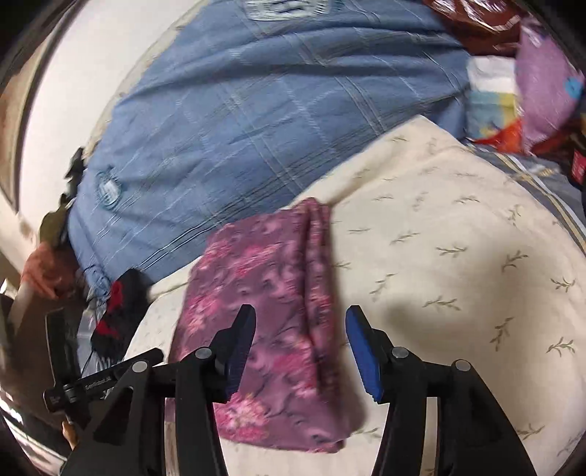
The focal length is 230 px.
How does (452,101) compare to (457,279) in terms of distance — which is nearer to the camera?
(457,279)

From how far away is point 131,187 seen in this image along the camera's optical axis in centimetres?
38.2

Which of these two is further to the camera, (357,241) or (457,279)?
(357,241)

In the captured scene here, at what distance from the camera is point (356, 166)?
0.278m

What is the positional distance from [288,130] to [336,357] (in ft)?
0.942

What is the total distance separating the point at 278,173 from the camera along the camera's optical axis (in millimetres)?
320

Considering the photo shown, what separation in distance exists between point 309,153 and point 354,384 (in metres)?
0.284

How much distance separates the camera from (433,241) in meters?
0.164

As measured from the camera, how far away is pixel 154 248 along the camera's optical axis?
446mm

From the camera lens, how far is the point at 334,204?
0.967 feet

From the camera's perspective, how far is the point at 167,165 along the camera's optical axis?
345 millimetres

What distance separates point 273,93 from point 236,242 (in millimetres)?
224

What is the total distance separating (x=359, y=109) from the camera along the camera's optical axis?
0.837 ft

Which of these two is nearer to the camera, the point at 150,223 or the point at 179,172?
the point at 179,172

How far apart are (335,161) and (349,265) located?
16.5 centimetres

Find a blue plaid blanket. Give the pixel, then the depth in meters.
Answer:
(238, 128), 0.298 meters

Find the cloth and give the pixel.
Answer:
(264, 304)

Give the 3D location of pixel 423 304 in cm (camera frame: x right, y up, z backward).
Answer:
(9.1, -3.9, -14.0)

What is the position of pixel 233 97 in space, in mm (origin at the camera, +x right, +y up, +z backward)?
(-97, 235, -277)
